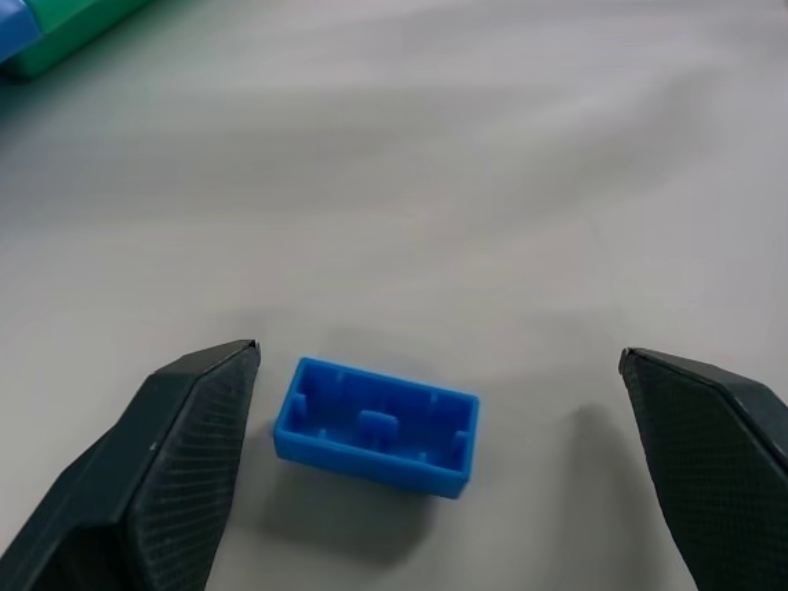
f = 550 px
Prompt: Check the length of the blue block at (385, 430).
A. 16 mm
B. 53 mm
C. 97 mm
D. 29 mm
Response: D. 29 mm

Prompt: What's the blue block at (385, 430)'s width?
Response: 16 mm.

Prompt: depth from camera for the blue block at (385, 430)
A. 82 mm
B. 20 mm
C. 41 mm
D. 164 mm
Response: A. 82 mm

